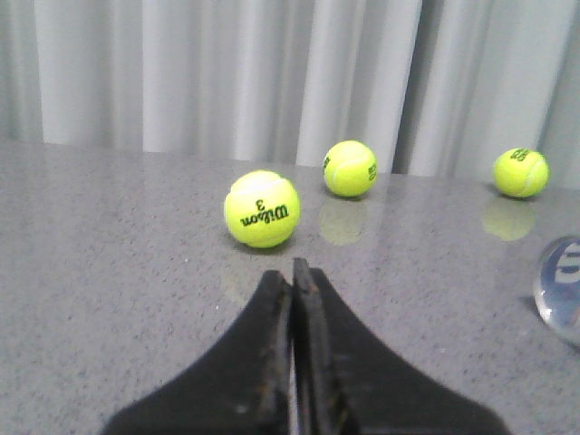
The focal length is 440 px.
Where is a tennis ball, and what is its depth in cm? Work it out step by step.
Pixel: (263, 201)
Edges: (245, 242), (278, 176)
Size in pixels = √((278 − 245)² + (242 − 176)²) = 74 px
Physical size ≈ 6.5 cm
Distance = focal length × physical size / size in pixels = 440 × 6.5 / 74 = 38.6 cm
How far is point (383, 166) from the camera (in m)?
0.683
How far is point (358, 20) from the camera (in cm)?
62.7
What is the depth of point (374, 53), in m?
0.639
